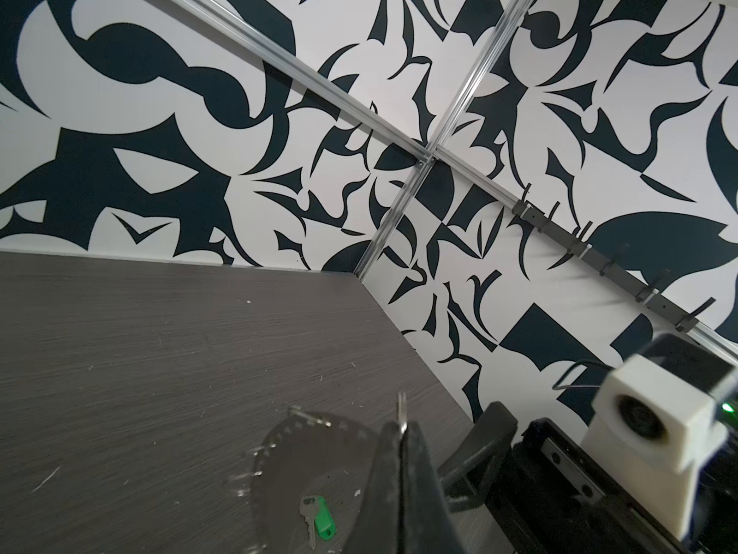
Checking the green-tagged key near (323, 517) against the spot at (336, 213), the one with less depth is the green-tagged key near (323, 517).
The picture puts the spot at (455, 323) at a depth of 0.848 m.
Comparing the spot at (443, 123) and the spot at (573, 516), the smaller distance from the camera belongs to the spot at (573, 516).
